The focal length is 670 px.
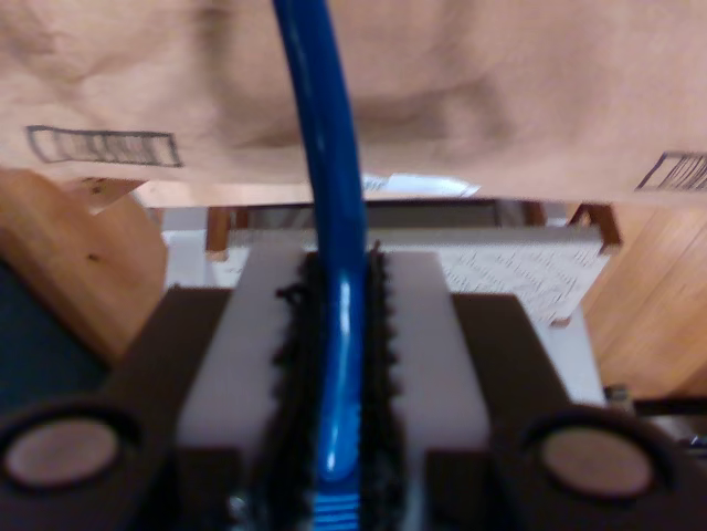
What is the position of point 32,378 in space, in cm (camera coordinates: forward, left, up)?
(219.3, 106.3, -37.4)

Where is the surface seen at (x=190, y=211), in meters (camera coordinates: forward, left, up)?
(1.940, 0.492, 0.147)

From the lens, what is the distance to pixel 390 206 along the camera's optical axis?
1827mm

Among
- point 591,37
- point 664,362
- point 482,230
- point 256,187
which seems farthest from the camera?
point 664,362

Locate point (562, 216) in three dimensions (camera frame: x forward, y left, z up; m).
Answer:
(1.651, -0.492, 0.114)

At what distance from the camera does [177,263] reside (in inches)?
73.24

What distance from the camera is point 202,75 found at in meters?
0.331

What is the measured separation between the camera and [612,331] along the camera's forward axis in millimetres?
2559

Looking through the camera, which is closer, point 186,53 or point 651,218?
point 186,53

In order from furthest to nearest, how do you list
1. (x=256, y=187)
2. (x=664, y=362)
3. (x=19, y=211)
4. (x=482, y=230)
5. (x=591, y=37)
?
(x=664, y=362) → (x=19, y=211) → (x=482, y=230) → (x=256, y=187) → (x=591, y=37)

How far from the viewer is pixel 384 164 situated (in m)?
0.388

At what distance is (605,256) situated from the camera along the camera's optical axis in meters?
1.453

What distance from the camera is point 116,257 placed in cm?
216.6

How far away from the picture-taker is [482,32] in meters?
0.316

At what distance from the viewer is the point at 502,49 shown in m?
0.323

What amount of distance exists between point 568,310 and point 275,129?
1.426m

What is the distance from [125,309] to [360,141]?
2.244 m

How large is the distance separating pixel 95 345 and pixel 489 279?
5.698ft

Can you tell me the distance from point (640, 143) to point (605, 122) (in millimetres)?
30

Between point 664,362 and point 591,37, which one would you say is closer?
point 591,37

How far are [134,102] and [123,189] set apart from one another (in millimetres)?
97

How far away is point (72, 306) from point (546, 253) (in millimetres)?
1724

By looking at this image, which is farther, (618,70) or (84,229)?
(84,229)
